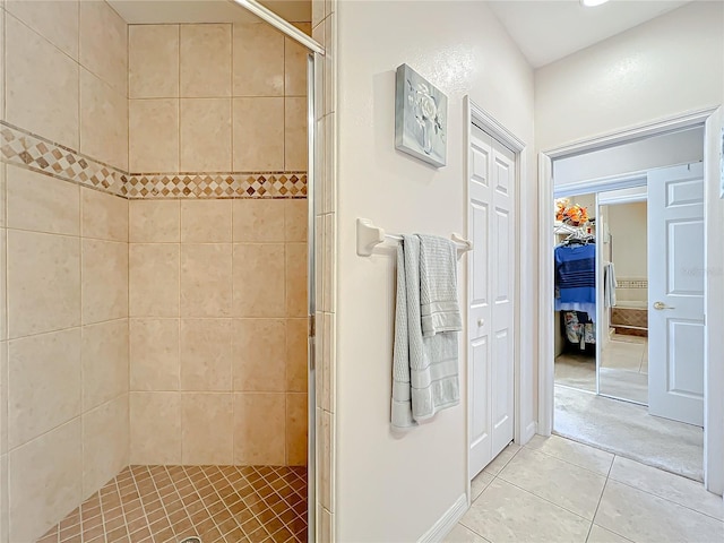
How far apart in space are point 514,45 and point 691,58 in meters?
0.93

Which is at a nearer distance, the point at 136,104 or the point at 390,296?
the point at 390,296

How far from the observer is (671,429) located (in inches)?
92.7

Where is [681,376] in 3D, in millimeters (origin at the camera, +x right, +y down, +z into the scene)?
(2494, 817, 2441)

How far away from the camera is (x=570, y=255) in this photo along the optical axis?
3924 millimetres

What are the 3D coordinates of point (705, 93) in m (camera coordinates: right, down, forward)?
(1.86, -0.96, 1.69)

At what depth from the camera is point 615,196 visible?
3.57 meters

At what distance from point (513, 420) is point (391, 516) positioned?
54.4 inches

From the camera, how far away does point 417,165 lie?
1255 millimetres

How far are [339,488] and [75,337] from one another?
144 centimetres

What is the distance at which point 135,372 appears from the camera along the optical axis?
5.87 ft

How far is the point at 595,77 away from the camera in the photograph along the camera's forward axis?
80.6 inches

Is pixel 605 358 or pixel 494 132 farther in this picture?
pixel 605 358

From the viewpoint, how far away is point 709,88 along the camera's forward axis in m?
1.68

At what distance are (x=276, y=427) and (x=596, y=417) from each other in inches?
101

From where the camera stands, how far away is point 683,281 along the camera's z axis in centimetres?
243

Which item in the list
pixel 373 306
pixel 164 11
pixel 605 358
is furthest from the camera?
pixel 605 358

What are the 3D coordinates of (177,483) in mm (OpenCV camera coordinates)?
(-970, 1113, 1642)

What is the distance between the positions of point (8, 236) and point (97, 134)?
677 millimetres

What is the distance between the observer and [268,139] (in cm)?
180

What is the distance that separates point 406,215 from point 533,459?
6.05 ft

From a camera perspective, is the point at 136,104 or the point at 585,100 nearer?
the point at 136,104

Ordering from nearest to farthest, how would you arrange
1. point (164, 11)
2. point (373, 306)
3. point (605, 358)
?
1. point (373, 306)
2. point (164, 11)
3. point (605, 358)
